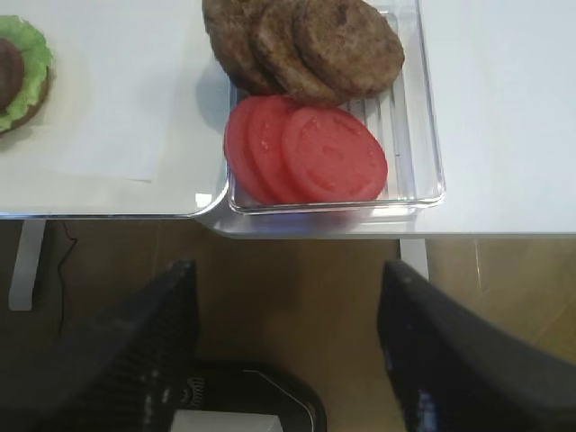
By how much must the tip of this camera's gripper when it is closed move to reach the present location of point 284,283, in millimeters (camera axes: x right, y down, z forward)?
(-14, 187, 1024)

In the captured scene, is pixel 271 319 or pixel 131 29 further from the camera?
pixel 271 319

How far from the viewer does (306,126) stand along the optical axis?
295 mm

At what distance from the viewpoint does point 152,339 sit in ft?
0.295

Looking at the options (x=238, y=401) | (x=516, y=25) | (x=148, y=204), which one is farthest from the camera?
(x=238, y=401)

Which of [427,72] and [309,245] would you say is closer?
[427,72]

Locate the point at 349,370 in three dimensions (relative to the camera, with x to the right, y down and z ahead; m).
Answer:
(0.142, 0.402, 1.058)

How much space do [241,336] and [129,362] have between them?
1.079 meters

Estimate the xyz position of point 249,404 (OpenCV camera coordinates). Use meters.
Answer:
(-0.086, 0.427, 0.935)

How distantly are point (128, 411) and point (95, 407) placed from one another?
1.5cm

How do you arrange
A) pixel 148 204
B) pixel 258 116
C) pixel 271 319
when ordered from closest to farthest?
pixel 258 116
pixel 148 204
pixel 271 319

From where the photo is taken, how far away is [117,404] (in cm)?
7.2

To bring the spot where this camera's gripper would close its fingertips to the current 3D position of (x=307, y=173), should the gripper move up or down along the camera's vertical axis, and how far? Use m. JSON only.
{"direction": "up", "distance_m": 0.044}

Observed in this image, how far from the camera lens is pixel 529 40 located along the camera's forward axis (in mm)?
347

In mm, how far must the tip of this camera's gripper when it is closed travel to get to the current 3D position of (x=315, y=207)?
148

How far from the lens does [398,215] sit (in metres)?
0.312

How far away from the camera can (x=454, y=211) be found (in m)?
0.310

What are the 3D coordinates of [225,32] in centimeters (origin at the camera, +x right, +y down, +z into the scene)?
(-4.2, -10.9, 28.2)

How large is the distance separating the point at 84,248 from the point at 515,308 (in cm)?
111.6

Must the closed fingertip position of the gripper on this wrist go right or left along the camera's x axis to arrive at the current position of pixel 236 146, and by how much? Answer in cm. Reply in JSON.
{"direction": "left", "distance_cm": 3.3}

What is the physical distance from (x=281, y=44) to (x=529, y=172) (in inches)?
7.73

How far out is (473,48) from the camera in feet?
1.143

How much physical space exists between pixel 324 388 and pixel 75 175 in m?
0.886

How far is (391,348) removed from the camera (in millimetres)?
113

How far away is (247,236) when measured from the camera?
12.67 inches

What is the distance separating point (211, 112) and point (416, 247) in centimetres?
89.5

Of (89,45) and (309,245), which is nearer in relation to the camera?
(89,45)
